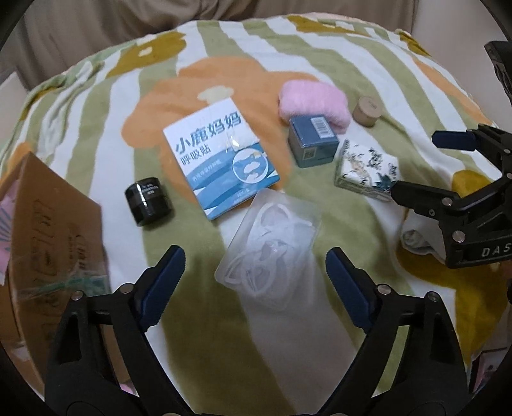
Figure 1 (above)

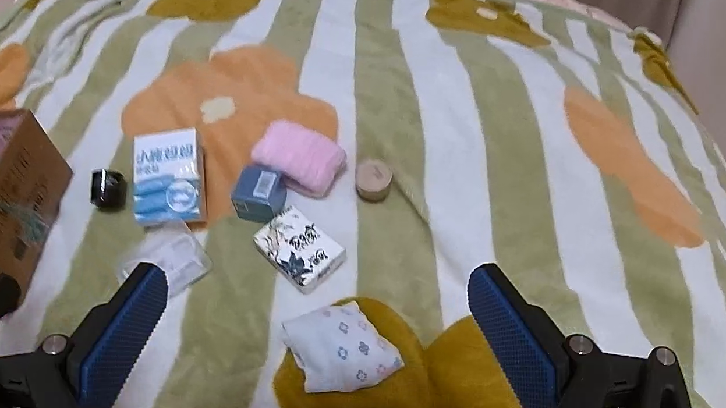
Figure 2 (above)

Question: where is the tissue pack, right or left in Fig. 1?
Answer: right

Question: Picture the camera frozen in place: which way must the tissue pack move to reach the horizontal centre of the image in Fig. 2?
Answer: right

